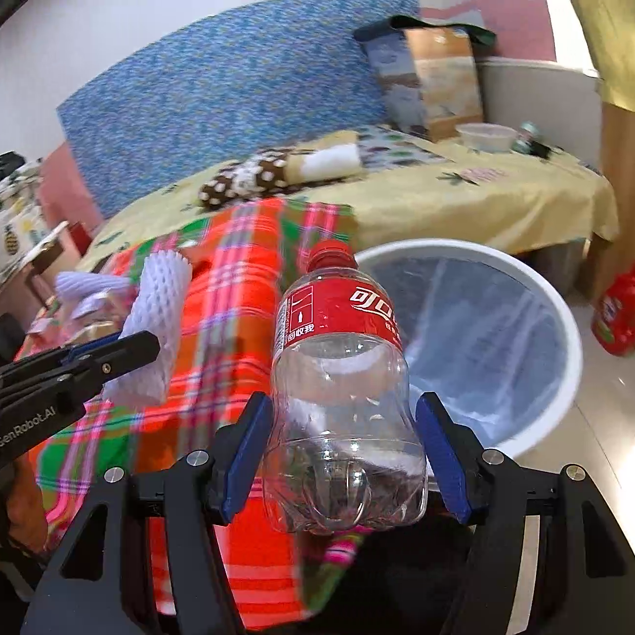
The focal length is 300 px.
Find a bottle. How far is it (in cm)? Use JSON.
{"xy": [344, 461], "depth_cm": 8.8}
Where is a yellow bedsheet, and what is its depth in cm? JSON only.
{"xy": [534, 203], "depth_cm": 56.7}
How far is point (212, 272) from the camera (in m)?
0.323
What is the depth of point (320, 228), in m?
0.530
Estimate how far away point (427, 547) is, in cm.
17.1
